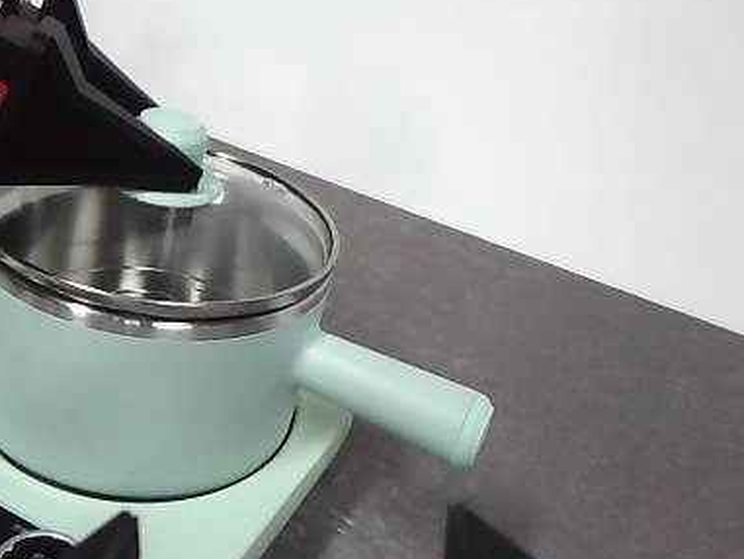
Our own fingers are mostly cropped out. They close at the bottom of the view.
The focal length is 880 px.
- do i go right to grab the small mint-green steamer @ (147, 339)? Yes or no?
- no
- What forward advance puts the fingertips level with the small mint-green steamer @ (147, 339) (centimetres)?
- Roughly 19 centimetres.
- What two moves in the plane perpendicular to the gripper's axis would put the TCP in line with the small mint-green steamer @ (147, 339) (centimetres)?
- Left: 5 centimetres; down: 5 centimetres.
